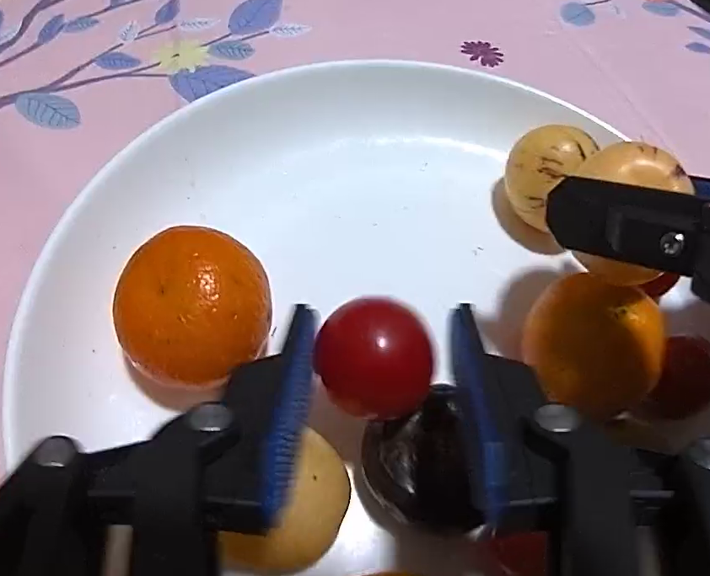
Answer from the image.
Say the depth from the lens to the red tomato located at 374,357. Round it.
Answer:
Estimated at 11cm.
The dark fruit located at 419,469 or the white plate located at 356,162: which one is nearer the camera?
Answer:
It's the dark fruit.
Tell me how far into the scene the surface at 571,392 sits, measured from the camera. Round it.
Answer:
It's 14cm away.
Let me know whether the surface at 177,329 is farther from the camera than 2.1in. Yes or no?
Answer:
Yes
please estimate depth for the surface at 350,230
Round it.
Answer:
Around 19cm.
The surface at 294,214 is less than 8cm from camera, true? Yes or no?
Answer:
No
